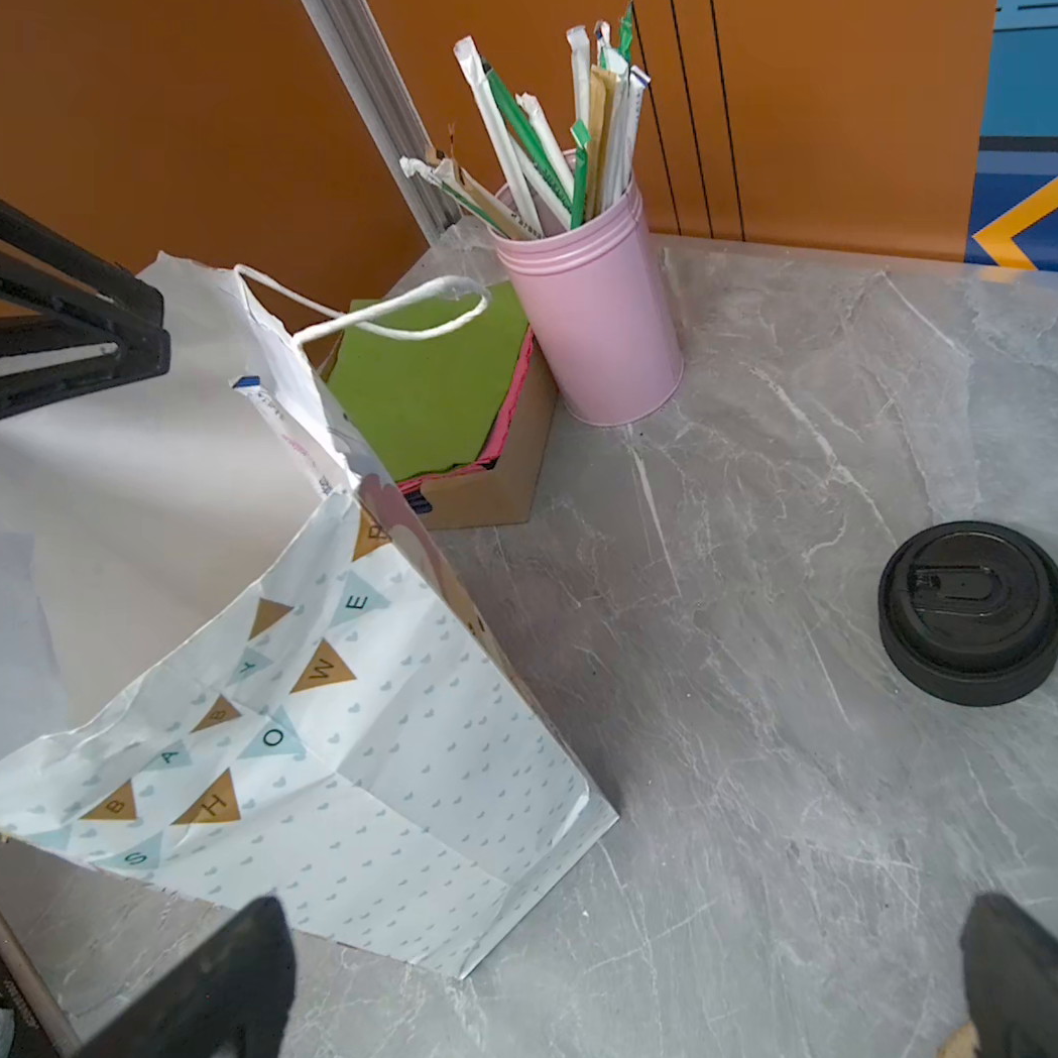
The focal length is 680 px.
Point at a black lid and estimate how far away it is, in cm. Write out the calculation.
Position in the image: (974, 608)
Edges: (973, 521), (973, 705)
Size in pixels = 705 - 521 = 184 px
Physical size ~ 9.0 cm
Depth = focal length * physical size / size in pixels = 680 * 9.0 / 184 = 33.3 cm
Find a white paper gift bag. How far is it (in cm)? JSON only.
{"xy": [195, 680], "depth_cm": 16.4}
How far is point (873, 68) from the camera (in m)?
0.496
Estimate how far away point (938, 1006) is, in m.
0.293
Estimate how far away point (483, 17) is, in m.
0.636
